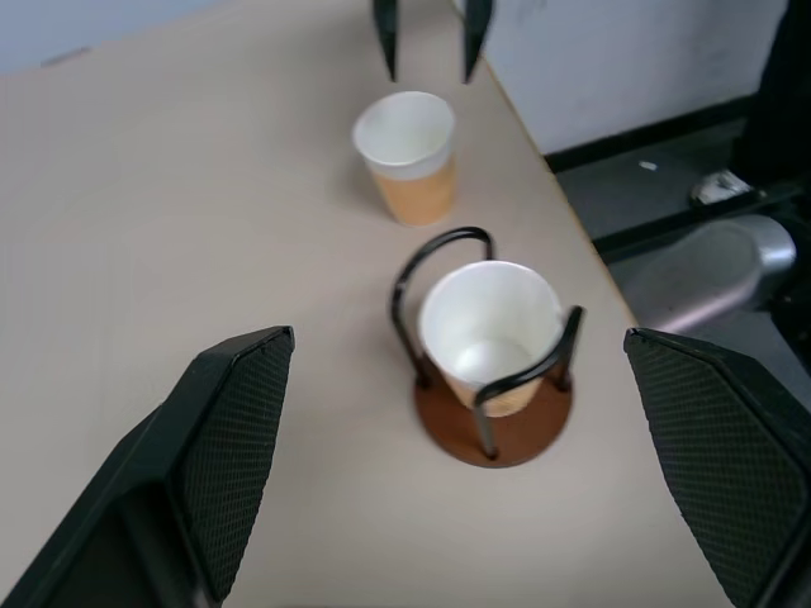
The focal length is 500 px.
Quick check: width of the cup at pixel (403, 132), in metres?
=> about 0.059 metres
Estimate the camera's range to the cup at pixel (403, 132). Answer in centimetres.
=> about 35.6 centimetres
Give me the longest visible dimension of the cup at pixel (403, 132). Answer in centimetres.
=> about 9.5 centimetres
